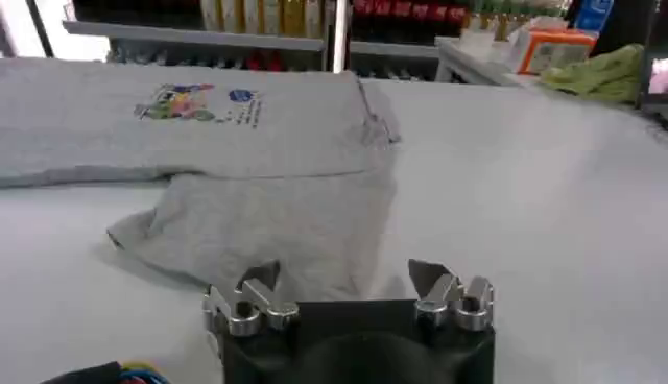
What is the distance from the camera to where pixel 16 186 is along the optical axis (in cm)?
27.8

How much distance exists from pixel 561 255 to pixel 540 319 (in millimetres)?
78

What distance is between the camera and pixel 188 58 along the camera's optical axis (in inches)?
55.03

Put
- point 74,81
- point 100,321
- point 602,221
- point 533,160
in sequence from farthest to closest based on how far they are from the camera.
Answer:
point 74,81 > point 533,160 > point 602,221 > point 100,321

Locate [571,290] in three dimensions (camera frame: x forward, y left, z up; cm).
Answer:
(23.9, -16.3, -6.4)

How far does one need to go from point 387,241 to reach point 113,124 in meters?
0.327

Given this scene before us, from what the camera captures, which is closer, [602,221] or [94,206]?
[94,206]

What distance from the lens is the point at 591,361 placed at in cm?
19.5

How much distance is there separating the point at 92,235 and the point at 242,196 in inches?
4.27

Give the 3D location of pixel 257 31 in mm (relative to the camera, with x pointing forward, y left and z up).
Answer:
(1250, 294, 605)

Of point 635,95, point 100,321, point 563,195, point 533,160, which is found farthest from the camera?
point 635,95

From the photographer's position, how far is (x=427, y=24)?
1.306 m

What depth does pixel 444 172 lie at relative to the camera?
362 mm

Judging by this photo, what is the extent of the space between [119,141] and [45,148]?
6.1 centimetres

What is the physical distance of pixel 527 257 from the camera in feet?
0.866

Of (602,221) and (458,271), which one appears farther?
(602,221)

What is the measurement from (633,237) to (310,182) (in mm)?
288

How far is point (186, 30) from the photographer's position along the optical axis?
119.6 centimetres

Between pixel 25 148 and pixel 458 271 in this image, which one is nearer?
pixel 458 271

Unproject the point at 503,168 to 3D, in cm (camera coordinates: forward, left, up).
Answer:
(38.3, -18.4, 3.3)

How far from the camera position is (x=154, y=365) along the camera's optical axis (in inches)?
6.68

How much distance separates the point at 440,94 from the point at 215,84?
0.366 metres

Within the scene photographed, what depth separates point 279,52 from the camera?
1.454 metres
